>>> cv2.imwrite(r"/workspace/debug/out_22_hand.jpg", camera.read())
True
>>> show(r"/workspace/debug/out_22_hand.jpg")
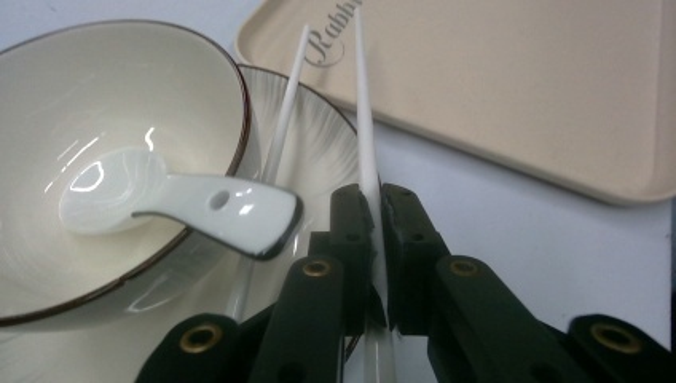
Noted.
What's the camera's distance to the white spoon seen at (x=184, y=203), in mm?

about 90 millimetres

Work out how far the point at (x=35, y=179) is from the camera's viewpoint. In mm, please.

about 138 millimetres

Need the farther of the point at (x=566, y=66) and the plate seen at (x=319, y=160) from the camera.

the point at (x=566, y=66)

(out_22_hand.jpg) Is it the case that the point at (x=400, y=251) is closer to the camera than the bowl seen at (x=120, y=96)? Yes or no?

yes

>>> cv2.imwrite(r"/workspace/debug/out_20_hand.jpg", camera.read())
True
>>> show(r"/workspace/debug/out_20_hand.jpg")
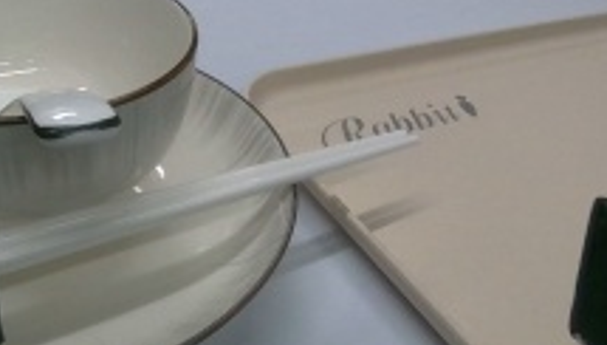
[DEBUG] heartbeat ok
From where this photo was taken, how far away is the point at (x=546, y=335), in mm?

about 222 millimetres

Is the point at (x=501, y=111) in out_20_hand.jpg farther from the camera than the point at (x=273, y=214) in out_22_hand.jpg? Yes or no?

yes

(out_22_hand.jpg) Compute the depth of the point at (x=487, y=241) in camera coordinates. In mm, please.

about 169 millimetres

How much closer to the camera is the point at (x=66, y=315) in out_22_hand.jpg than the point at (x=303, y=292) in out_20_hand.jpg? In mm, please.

132 millimetres

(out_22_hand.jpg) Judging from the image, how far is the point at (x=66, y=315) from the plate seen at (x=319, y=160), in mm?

about 117 millimetres

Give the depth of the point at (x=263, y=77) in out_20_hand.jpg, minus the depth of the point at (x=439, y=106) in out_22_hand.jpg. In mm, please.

94 millimetres

